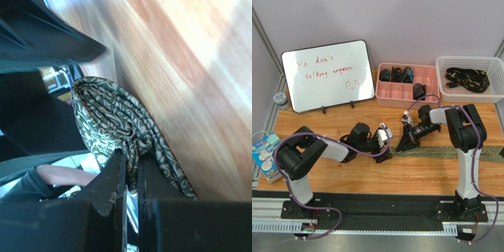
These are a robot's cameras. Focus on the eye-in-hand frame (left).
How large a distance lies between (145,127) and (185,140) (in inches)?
1.33

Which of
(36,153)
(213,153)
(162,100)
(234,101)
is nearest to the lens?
(234,101)

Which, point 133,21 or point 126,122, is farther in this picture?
point 126,122

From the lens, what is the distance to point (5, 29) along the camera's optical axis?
0.135 metres

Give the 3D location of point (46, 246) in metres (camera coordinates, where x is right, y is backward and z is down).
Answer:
(-0.009, -0.032, 0.014)

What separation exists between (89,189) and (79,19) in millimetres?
164

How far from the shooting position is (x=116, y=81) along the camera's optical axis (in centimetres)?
17.6

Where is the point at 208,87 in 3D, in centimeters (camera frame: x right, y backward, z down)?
(2.1, -6.8, -1.0)

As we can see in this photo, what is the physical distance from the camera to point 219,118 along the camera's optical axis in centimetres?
6.9

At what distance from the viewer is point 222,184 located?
0.085 meters

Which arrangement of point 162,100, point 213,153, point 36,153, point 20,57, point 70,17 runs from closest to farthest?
point 213,153 → point 162,100 → point 20,57 → point 36,153 → point 70,17

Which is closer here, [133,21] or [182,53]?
[182,53]

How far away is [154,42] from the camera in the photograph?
8.9 centimetres

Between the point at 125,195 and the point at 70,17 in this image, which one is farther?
the point at 70,17

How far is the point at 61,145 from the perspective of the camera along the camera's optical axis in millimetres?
190

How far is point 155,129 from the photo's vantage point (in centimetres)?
12.8

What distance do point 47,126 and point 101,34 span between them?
8.3 centimetres

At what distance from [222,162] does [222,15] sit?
4.4 cm

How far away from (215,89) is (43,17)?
11.5cm

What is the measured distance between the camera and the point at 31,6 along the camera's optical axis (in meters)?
0.148

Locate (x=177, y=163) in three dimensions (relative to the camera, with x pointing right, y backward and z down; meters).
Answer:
(0.024, -0.120, 0.017)

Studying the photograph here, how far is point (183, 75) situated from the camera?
79 mm
